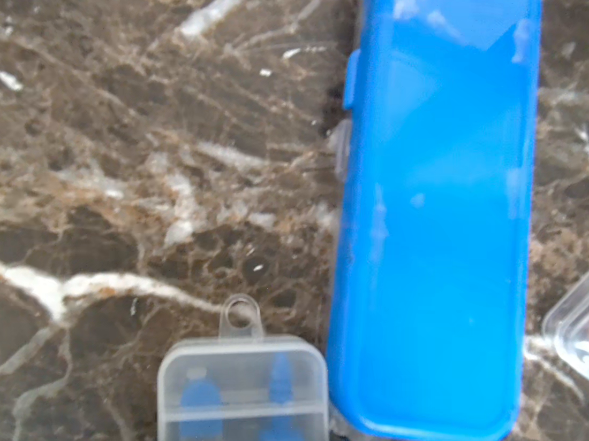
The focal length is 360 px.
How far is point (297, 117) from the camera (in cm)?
11.0
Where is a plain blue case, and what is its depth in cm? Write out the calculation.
Position in the image: (426, 331)
Edges: (345, 181), (531, 191)
Size in pixels = √((531 - 345)² + (191 - 181)²) = 186 px
Physical size ≈ 5.1 cm
Depth = focal length × physical size / size in pixels = 360 × 5.1 / 186 = 9.9 cm
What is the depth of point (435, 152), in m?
0.096
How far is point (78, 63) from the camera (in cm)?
10.3
